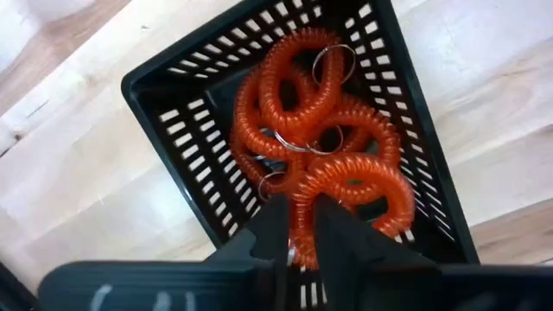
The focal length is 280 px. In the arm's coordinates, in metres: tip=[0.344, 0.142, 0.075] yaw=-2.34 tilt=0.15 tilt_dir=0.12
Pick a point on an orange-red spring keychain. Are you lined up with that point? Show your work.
Orange-red spring keychain: at (340, 168)
Where the gripper would land: (304, 207)
Offset right in the image ≈ 0.014 m
Offset up in the image ≈ 0.015 m
Image right, in the arm's axes = (cos(yaw), sin(yaw)) = (cos(-2.34), sin(-2.34)) = (-0.696, -0.718)
Image up, in the arm's axes = (-sin(yaw), cos(yaw)) = (0.718, -0.696)
Move = offset right · image right + offset up · image up = 0.014 · (-0.696, -0.718) + 0.015 · (0.718, -0.696) = (0.001, -0.020) m
New position = tip + move = (0.344, 0.142) + (0.001, -0.020) = (0.345, 0.122) m
Distance to move = √(0.001² + (-0.020)²) = 0.02002 m
Lined up (within 0.02 m)? 0.02002 ≥ 0.02, so no
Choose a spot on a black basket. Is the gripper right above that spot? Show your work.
Black basket: at (179, 89)
Where the gripper would land: (304, 207)
Offset right in the image ≈ -0.068 m
Offset up in the image ≈ 0.044 m
Image right, in the arm's axes = (cos(yaw), sin(yaw)) = (cos(-2.34), sin(-2.34)) = (-0.696, -0.718)
Image up, in the arm's axes = (-sin(yaw), cos(yaw)) = (0.718, -0.696)
Move = offset right · image right + offset up · image up = -0.068 · (-0.696, -0.718) + 0.044 · (0.718, -0.696) = (0.079, 0.018) m
New position = tip + move = (0.344, 0.142) + (0.079, 0.018) = (0.423, 0.160) m
Distance to move = √(0.079² + 0.018²) = 0.081 m
Lined up (within 0.02 m)? 0.081 ≥ 0.02, so no
